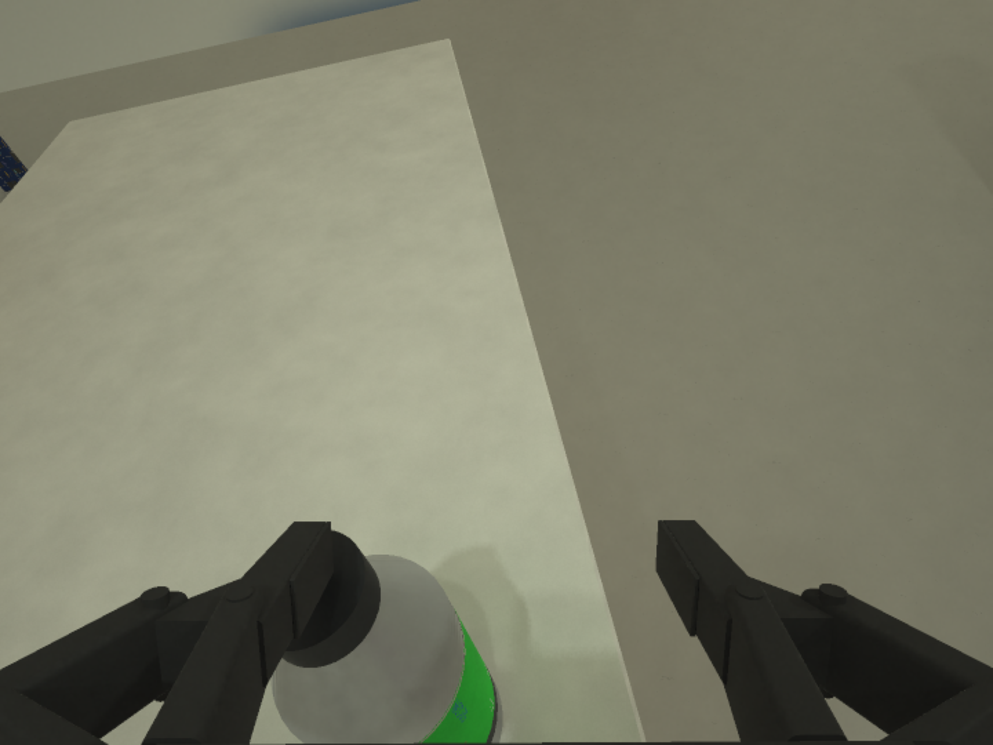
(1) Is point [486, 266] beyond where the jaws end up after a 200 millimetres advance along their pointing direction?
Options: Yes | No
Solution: Yes
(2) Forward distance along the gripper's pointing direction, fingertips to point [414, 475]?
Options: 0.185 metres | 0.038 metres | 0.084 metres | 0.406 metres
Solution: 0.185 metres
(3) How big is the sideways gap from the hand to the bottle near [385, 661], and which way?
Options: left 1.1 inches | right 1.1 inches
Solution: left 1.1 inches
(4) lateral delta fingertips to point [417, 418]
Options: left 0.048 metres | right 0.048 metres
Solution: left 0.048 metres
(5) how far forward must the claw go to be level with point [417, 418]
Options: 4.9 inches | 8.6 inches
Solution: 8.6 inches
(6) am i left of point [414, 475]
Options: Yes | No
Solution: No
